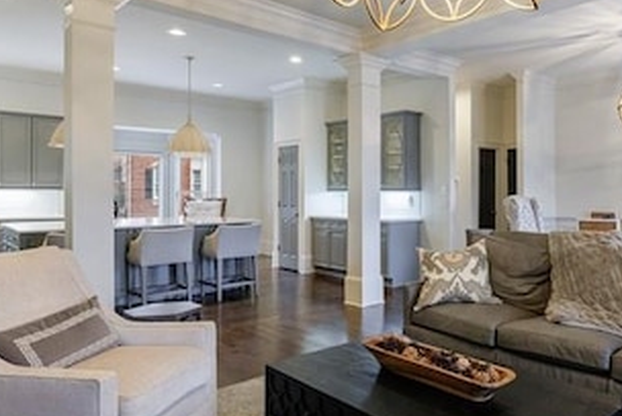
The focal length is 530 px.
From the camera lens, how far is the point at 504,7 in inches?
159

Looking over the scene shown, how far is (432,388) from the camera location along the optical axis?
6.85ft

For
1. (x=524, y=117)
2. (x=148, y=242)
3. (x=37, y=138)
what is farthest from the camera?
(x=37, y=138)

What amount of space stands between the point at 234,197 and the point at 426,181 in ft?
13.7

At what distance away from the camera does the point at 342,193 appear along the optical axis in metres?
8.26

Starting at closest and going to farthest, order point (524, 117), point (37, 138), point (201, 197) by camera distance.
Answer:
point (524, 117) < point (37, 138) < point (201, 197)

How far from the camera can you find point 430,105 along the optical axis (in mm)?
6978

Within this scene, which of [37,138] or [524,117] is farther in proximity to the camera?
[37,138]

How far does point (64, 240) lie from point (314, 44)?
278cm

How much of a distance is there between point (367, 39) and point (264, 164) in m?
5.20

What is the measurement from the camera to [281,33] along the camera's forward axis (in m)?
5.11

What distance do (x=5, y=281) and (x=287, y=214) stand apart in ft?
20.2

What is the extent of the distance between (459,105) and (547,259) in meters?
4.78

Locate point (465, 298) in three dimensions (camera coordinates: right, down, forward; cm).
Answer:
(102, 59, 329)

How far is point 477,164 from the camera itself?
24.6 ft

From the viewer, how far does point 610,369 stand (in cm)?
232

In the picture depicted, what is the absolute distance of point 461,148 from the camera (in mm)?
7447

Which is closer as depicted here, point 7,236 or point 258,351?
point 258,351

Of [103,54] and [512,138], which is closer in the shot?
[103,54]

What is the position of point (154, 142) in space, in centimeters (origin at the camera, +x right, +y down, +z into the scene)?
(-246, -112, 971)

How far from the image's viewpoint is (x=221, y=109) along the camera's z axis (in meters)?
9.97

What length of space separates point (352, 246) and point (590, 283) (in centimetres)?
336

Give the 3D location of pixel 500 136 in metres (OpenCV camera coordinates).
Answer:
(3.01, -1.13, 7.80)
